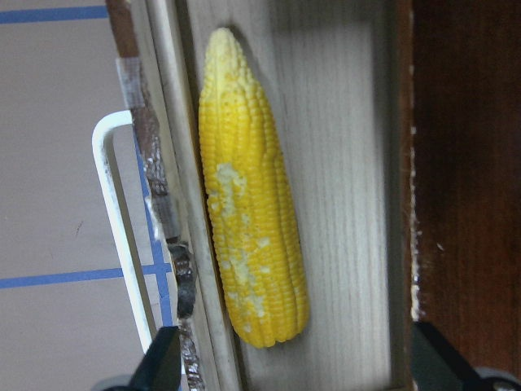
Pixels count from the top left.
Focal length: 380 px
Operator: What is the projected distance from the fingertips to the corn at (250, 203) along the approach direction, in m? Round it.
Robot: 0.05 meters
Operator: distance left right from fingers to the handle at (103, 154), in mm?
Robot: left 99 millimeters
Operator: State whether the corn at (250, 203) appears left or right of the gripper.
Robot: left
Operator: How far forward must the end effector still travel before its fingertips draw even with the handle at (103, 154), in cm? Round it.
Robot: 5 centimeters
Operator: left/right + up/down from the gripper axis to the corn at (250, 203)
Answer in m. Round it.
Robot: left 0.02 meters, up 0.05 meters
